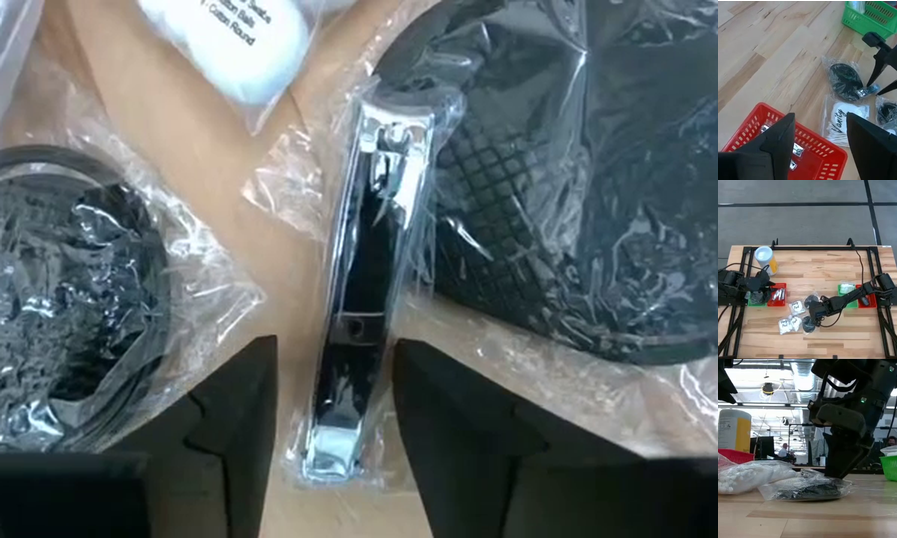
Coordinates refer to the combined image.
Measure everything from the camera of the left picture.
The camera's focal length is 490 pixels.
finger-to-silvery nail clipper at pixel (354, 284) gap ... 3 centimetres
